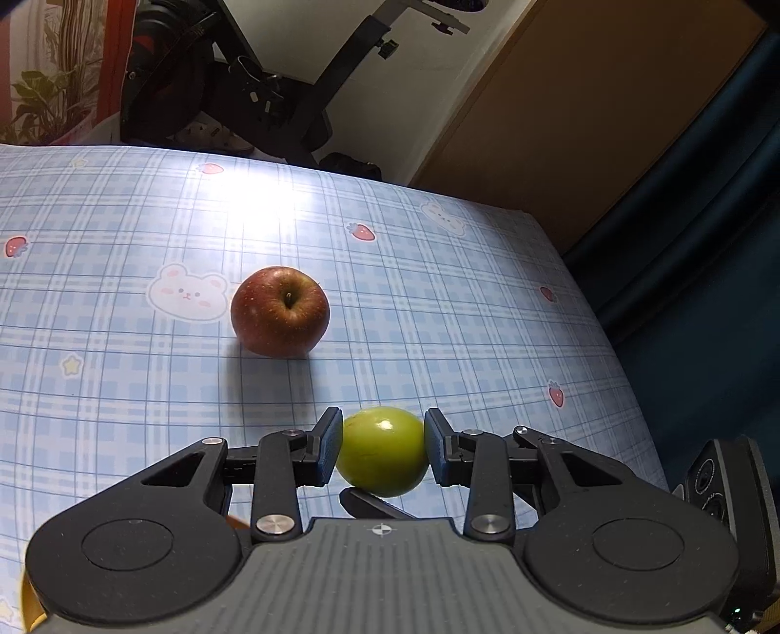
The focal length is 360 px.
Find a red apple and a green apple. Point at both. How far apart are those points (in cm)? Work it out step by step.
Red apple: at (281, 312), depth ≈ 21.5 cm
Green apple: at (380, 451), depth ≈ 14.6 cm
Gap in the image plane ≈ 8.6 cm
Depth gap = 21.5 − 14.6 = 6.9 cm
Total distance = √(gap in the image plane² + depth gap²) = √(8.6² + 6.9²) = 11.0 cm
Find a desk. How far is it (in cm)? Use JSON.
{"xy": [439, 303], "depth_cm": 36.0}
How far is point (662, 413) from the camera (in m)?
0.426
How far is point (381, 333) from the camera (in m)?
0.309
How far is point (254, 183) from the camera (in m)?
0.346
